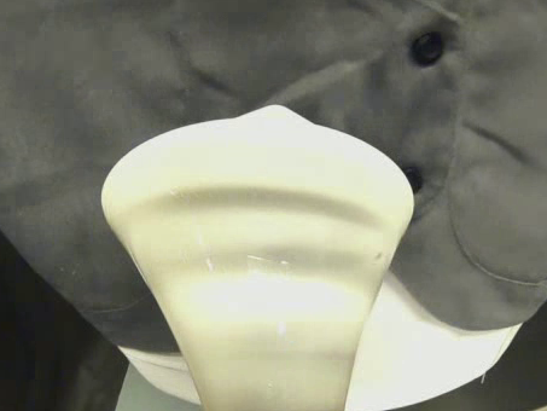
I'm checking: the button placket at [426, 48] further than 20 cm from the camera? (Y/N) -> N.
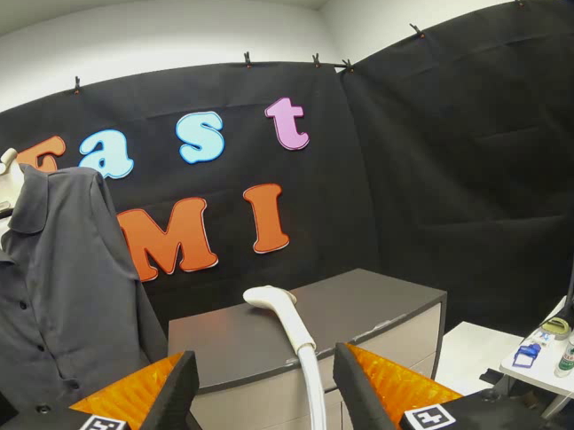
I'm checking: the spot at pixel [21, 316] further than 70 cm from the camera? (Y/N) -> N.
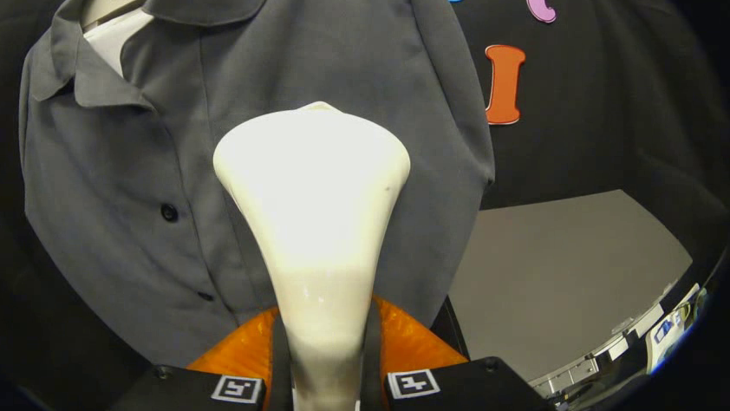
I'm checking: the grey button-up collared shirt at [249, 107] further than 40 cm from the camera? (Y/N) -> N.
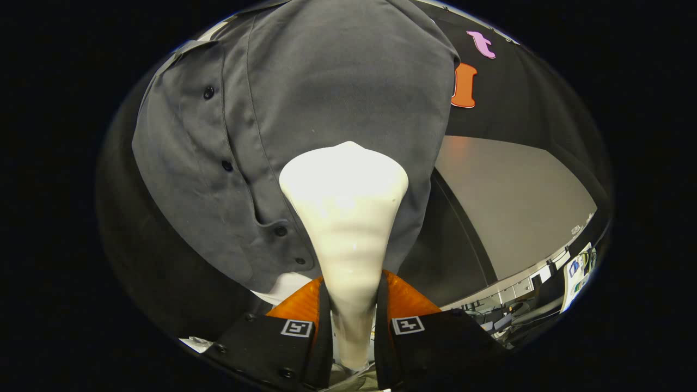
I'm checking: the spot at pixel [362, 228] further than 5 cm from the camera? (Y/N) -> Y.
